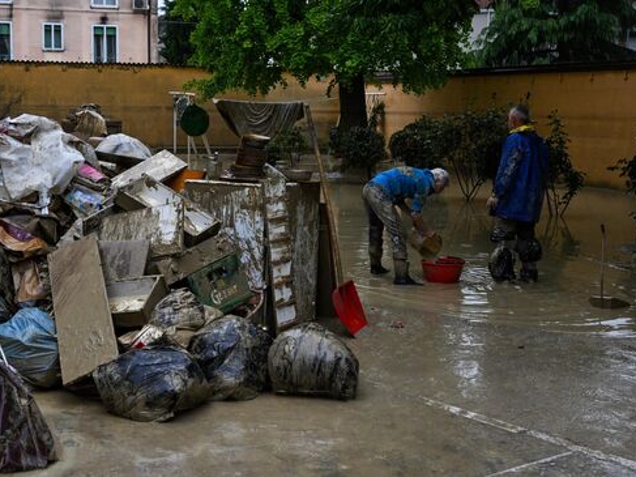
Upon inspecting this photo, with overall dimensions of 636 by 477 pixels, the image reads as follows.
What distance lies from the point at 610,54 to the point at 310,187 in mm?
21888

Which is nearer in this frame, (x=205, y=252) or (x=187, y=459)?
(x=187, y=459)

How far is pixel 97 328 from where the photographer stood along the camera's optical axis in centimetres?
618

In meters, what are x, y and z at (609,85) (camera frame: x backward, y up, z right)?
(-19.97, 3.08, 5.86)

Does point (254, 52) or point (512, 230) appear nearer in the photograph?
point (512, 230)

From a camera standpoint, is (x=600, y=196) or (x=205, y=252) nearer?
(x=205, y=252)

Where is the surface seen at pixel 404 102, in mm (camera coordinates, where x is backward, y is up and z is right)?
(-29030, 4006, 2540)

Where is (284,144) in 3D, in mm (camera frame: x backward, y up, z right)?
(-22955, 2203, -796)

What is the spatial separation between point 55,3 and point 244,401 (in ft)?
134

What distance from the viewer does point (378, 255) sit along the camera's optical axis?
34.0 feet

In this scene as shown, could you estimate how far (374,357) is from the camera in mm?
7332

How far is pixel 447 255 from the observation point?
11914 mm

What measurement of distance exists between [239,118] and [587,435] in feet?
17.7

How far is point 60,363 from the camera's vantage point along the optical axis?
6.07 meters

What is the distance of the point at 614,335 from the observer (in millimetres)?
8146

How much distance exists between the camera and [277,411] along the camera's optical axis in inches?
234

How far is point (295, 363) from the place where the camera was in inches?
242

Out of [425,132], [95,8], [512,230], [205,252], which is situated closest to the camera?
[205,252]

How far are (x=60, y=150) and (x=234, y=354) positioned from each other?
287 centimetres

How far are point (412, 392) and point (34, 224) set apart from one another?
319 centimetres

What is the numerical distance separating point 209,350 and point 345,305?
1.93 metres

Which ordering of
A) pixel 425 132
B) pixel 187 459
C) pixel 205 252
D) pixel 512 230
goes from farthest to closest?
pixel 425 132 > pixel 512 230 > pixel 205 252 > pixel 187 459

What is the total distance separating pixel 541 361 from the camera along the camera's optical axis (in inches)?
287
